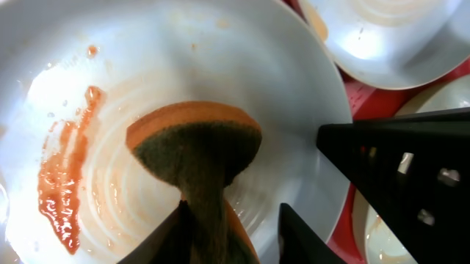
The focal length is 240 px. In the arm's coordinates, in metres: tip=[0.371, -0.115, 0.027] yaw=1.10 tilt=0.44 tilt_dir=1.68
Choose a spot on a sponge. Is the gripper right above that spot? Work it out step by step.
Sponge: pixel (195, 147)
Spot straight below the gripper: (232, 215)
Gap right in the image ≈ -0.011 m
Gap up in the image ≈ 0.026 m
Image right, in the arm's axes = (cos(yaw), sin(yaw)) = (cos(1.10), sin(1.10)) = (0.454, 0.891)
Image up, in the arm's axes = (-sin(yaw), cos(yaw)) = (-0.891, 0.454)
Move = gap right × image right + gap up × image up = -0.011 × (0.454, 0.891) + 0.026 × (-0.891, 0.454) = (-0.028, 0.002) m
Goal = tip + move = (0.371, -0.115) + (-0.028, 0.002) = (0.343, -0.113) m
Length of the move = √((-0.028)² + 0.002²) = 0.028 m
Lined up (within 0.02 m)? 0.028 ≥ 0.02, so no
